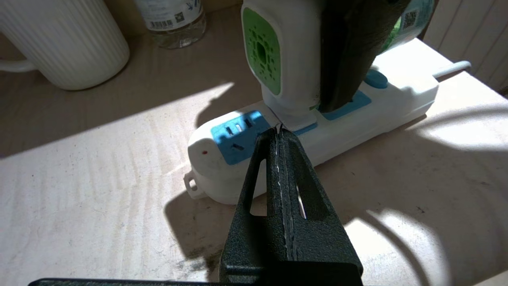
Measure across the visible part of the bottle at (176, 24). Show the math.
Physical size ≈ 6.7 cm
Edges: (145, 24), (205, 24)
Apparent size = 205 - 145 = 60 px
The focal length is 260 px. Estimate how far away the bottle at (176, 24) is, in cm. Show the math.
Distance = focal length × physical size / apparent size = 260 × 6.7 / 60 = 29.0 cm
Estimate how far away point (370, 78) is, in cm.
17.9
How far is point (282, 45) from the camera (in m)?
0.101
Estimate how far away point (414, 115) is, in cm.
18.8
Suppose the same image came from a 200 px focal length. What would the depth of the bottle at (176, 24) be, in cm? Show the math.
Distance = focal length × physical size / apparent size = 200 × 6.7 / 60 = 22.3 cm
